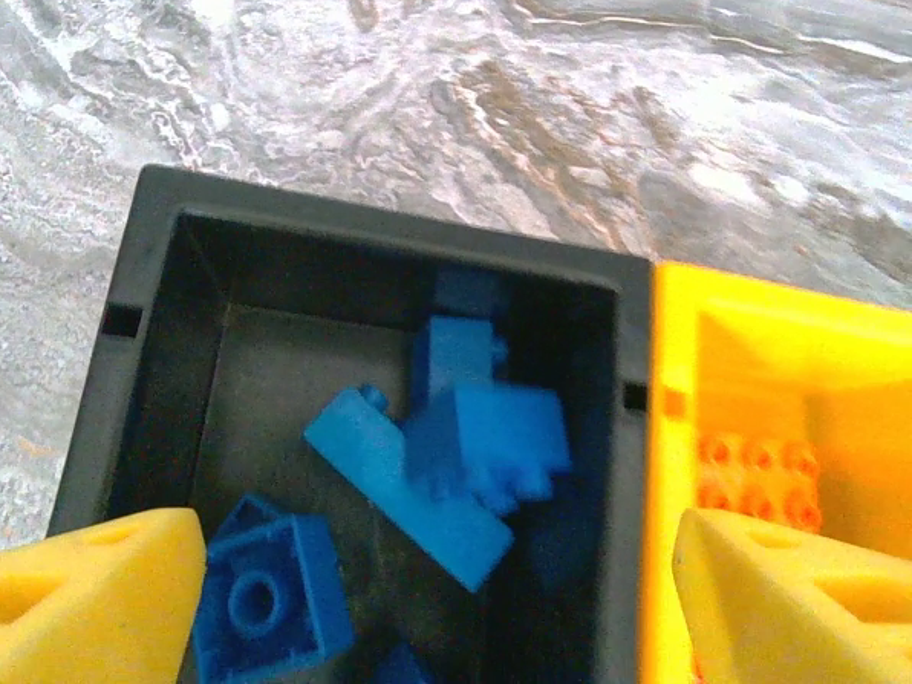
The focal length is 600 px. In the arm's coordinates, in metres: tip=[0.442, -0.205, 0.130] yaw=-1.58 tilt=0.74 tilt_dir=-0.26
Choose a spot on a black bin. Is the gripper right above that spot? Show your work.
Black bin: pixel (394, 225)
Where the gripper would land: (378, 517)
Gap right in the picture ≈ -0.004 m
Gap up in the picture ≈ 0.065 m
Picture right, in the arm's axes = (cos(yaw), sin(yaw)) = (cos(-1.58), sin(-1.58)) = (-0.009, -1.000)
Picture up, in the arm's axes = (-sin(yaw), cos(yaw)) = (1.000, -0.009)
Move = gap right × picture right + gap up × picture up = -0.004 × (-0.009, -1.000) + 0.065 × (1.000, -0.009) = (0.065, 0.003) m
Goal = tip + move = (0.442, -0.205) + (0.065, 0.003) = (0.507, -0.202) m
Distance to move = √(0.065² + 0.003²) = 0.065 m
Lined up (within 0.02 m)? 0.065 ≥ 0.02, so no
